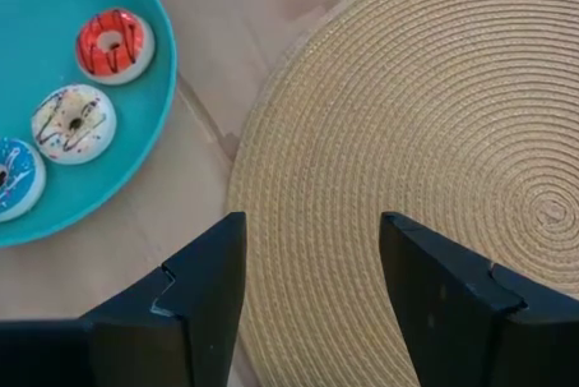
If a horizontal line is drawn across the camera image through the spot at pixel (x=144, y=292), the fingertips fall above it.
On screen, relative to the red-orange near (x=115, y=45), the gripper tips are lower.
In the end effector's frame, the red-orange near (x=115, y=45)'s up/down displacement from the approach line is 1.4 in up.
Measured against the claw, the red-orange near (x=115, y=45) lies left.
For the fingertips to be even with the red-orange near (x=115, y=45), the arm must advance 6.6 in.
